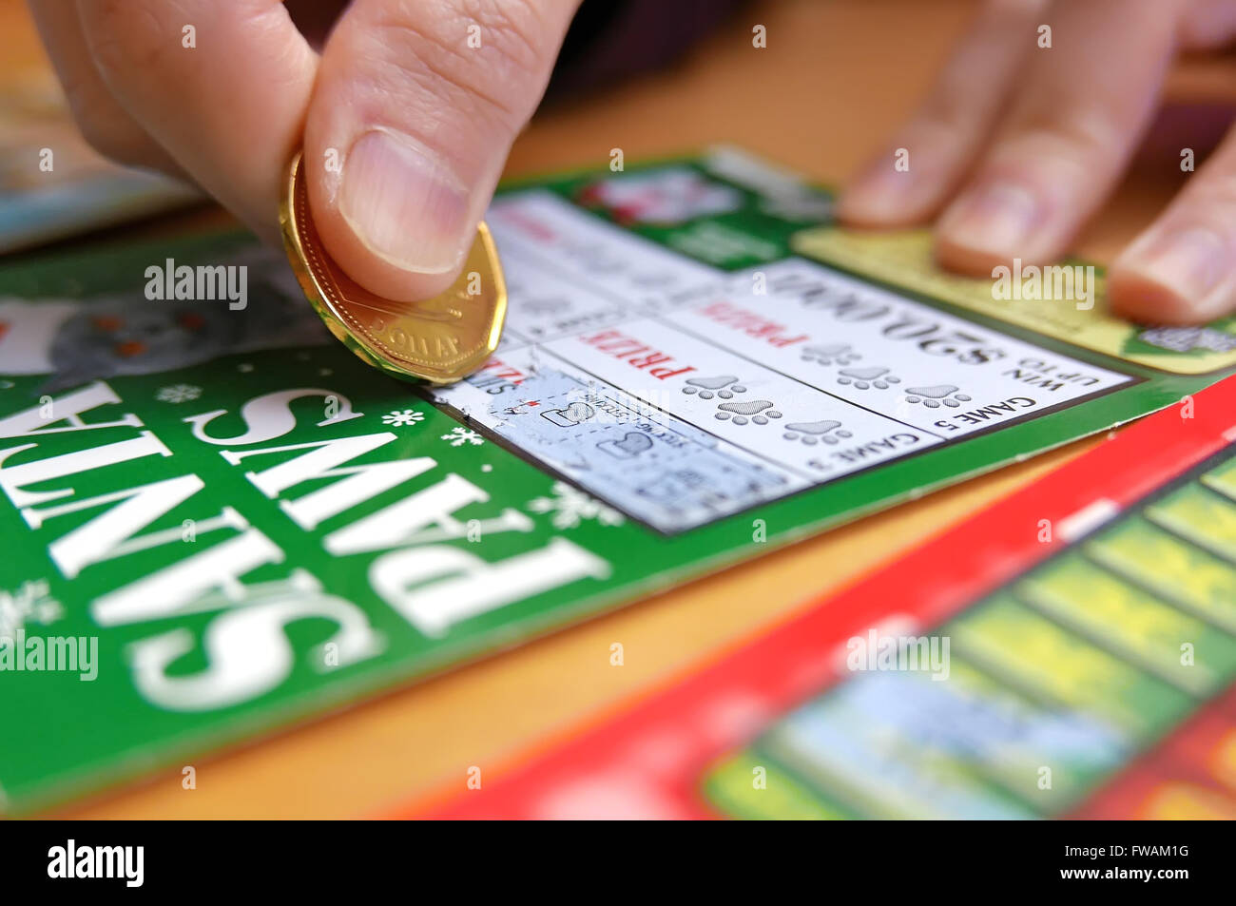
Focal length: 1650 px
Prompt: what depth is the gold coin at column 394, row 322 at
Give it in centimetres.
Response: It's 18.0 centimetres away.

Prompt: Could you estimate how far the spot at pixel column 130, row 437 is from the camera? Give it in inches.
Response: Close to 6.8 inches.

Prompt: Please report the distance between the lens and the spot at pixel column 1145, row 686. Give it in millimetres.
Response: Depth: 142 millimetres.

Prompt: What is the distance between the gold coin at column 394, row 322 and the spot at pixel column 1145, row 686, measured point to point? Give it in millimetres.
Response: Best guess: 87 millimetres.

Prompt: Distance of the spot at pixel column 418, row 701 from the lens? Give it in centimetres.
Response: That's 14.2 centimetres.

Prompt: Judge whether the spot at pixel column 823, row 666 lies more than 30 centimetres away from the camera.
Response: No.

